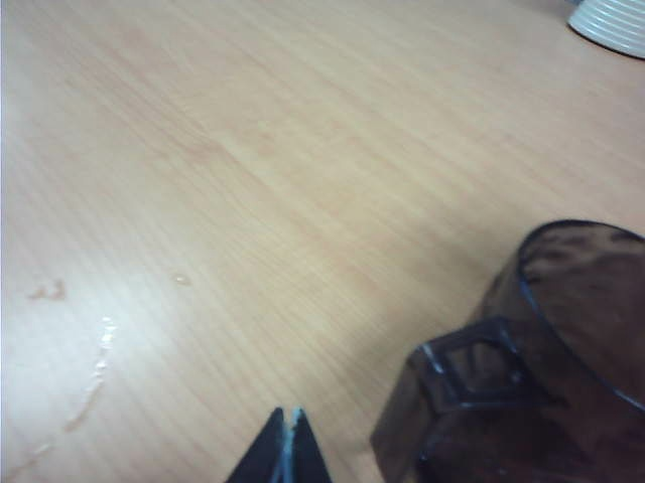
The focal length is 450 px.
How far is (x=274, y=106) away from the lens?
358 mm

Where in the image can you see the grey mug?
[564,331]

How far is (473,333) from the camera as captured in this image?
125 mm

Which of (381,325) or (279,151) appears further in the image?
(279,151)

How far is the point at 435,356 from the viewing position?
0.118m

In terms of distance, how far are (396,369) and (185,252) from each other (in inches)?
4.66

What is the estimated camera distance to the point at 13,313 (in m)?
0.186

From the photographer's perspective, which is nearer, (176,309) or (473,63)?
(176,309)

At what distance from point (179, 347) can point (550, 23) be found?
0.827 meters

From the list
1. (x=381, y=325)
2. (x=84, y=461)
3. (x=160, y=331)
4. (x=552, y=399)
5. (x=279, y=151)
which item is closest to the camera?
(x=552, y=399)

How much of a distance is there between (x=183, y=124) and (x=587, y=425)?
0.940 ft

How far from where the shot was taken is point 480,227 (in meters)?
0.304

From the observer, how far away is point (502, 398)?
0.114 metres

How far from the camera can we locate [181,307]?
0.207 meters

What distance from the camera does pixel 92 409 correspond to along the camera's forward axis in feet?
0.547

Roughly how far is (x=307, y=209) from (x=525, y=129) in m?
0.269

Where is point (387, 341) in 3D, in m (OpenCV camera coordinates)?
(0.028, 0.047, 0.220)

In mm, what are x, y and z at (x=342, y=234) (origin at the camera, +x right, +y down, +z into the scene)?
(7, -5, 267)
